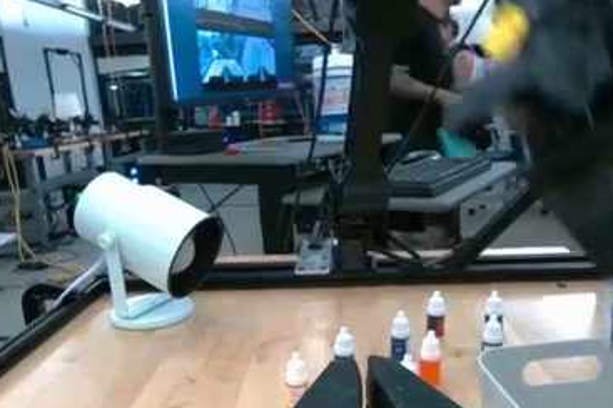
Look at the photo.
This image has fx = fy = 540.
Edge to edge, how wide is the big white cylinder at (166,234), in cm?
9.2 cm.
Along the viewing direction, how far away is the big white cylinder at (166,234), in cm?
58.3 cm.
